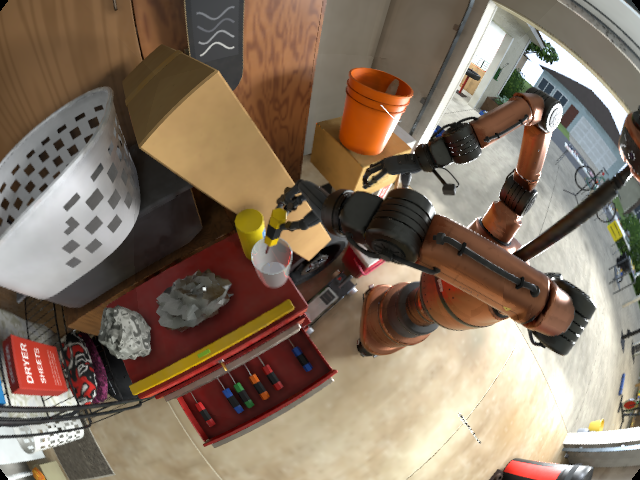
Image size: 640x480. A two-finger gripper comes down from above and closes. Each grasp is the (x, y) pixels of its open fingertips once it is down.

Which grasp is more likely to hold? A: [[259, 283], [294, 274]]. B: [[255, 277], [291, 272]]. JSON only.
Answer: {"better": "B", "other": "slips"}

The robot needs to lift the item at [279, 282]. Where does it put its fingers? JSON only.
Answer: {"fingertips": [[255, 278], [292, 273]]}

